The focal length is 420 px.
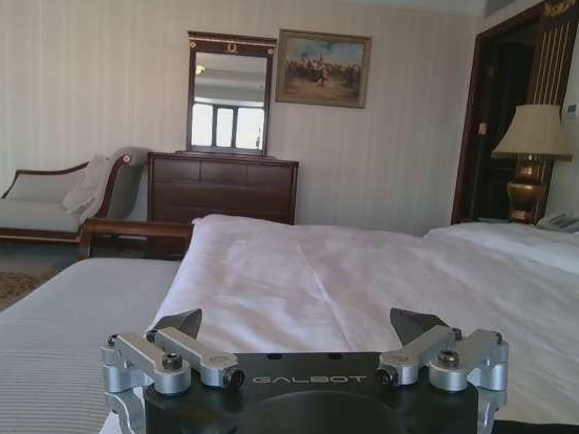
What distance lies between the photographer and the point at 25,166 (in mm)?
3432

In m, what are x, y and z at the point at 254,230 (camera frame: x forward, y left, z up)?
(1.484, 0.126, -0.048)

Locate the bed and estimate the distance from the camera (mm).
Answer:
[357, 281], 955 mm

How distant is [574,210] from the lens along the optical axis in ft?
8.30

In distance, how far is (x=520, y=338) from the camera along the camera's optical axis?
73.9cm

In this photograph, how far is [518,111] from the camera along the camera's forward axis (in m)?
2.58

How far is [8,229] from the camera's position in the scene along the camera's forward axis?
9.168ft

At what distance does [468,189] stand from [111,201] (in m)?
3.02

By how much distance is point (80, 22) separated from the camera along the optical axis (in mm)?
3332

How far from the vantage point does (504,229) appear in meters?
1.74

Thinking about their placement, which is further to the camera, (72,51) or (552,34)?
(72,51)

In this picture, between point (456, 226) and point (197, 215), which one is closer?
point (456, 226)

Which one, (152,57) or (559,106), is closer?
(559,106)

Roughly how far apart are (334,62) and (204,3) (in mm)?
1196

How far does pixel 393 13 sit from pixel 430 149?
48.50 inches

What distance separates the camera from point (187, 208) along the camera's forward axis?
3.16 m

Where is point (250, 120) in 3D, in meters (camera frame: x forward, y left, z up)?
(3.576, 0.341, 0.836)

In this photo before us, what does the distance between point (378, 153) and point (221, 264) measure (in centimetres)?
298.9
